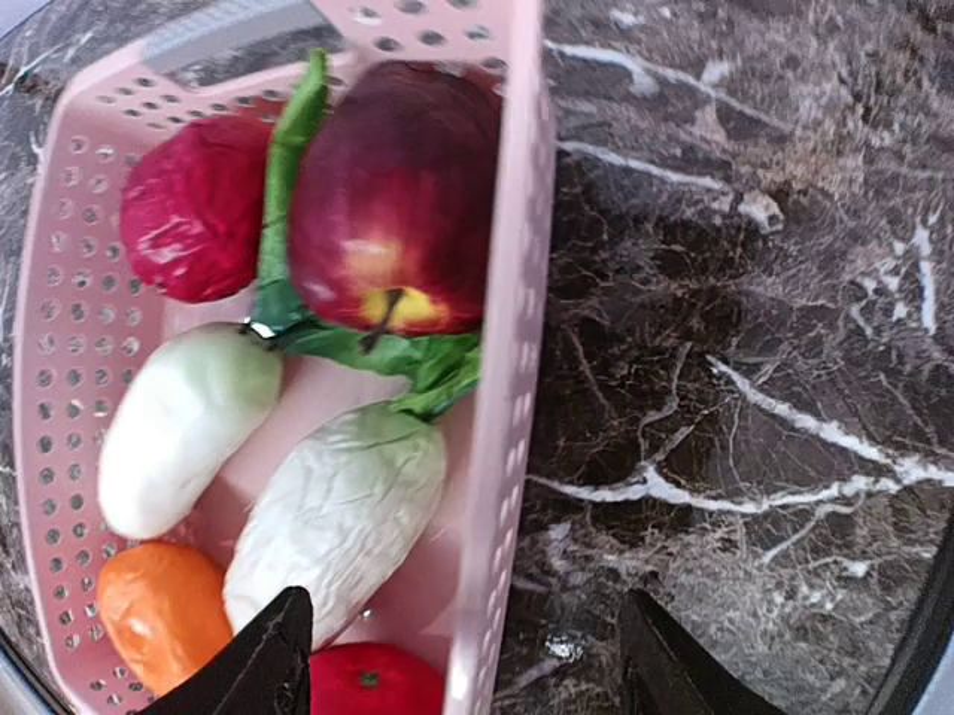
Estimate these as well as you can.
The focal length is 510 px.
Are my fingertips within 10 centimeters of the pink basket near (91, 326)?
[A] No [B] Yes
A
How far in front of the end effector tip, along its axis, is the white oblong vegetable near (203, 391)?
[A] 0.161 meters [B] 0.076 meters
B
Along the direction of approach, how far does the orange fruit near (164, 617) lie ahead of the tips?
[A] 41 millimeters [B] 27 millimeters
A
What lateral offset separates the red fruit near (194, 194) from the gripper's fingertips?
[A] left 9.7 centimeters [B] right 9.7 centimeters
A
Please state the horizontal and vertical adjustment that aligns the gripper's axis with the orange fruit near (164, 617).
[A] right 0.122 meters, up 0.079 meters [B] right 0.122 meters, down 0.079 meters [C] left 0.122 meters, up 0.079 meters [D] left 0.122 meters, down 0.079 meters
D
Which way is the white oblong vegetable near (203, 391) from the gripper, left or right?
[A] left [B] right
A
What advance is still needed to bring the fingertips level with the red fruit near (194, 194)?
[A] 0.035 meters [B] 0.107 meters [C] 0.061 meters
B
